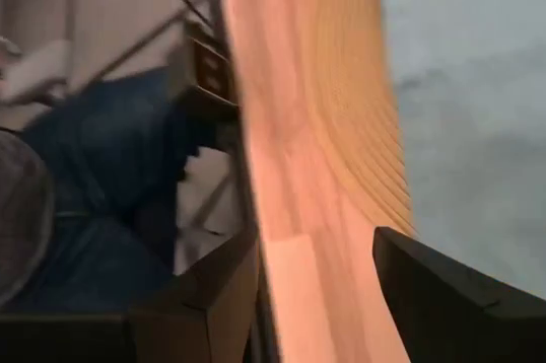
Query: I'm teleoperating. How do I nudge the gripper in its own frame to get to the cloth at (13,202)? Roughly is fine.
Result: Left 31cm, down 9cm and forward 23cm.
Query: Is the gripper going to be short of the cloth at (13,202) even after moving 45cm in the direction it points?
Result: No.
